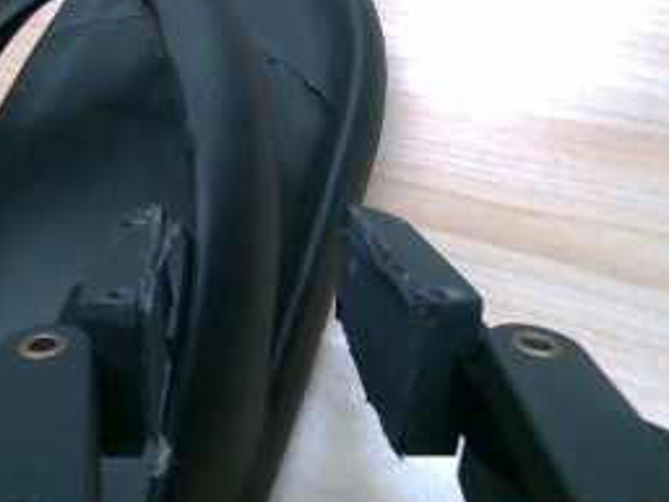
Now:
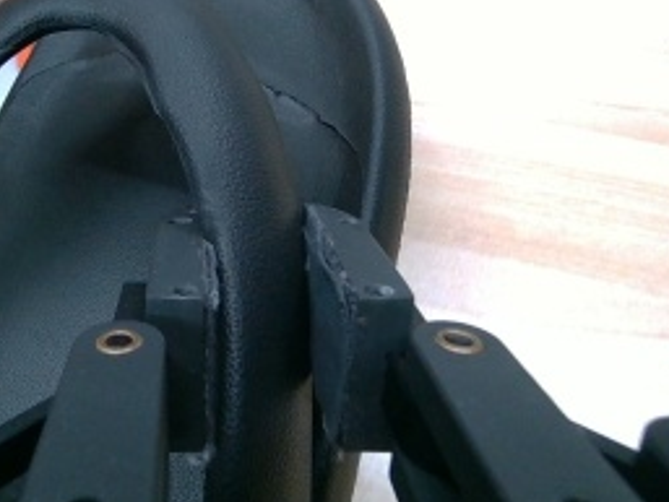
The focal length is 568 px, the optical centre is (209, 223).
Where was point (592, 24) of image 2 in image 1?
[496, 103]
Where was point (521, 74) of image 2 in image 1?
[408, 164]
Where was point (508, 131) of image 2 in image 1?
hidden
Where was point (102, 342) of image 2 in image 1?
on the gripper
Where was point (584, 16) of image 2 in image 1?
[488, 93]
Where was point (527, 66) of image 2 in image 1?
[415, 154]
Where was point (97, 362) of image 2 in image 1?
on the gripper
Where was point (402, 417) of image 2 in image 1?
on the gripper
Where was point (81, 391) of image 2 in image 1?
on the gripper
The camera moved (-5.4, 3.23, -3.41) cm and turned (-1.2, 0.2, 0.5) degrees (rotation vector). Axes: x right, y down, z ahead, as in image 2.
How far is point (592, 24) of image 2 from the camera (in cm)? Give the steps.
Same point in image 1: (496, 103)
Lens distortion: small
Corrected for the turn = (496, 103) rotated by (1.2, -0.2, -0.5) degrees = (494, 88)
Disparity in x = 494 - 592 = -98 px
Pixels from centre = 494 - 209 = 285 px
Depth = (focal length × move right - pixels from centre × move ahead) / disparity = (568 × (-5.4) - 285 × (-3.41)) / (-98) = (-3067.2 - (-971.85)) / (-98) = -2095.35 / (-98) = 21.4 cm
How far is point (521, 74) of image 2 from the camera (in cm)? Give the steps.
Same point in image 1: (408, 164)
Lens distortion: small
Corrected for the turn = (408, 164) rotated by (1.2, -0.2, -0.5) degrees = (406, 150)
Disparity in x = 406 - 521 = -115 px
Pixels from centre = 406 - 209 = 197 px
Depth = (focal length × move right - pixels from centre × move ahead) / disparity = (568 × (-5.4) - 197 × (-3.41)) / (-115) = (-3067.2 - (-671.77)) / (-115) = -2395.43 / (-115) = 20.8 cm
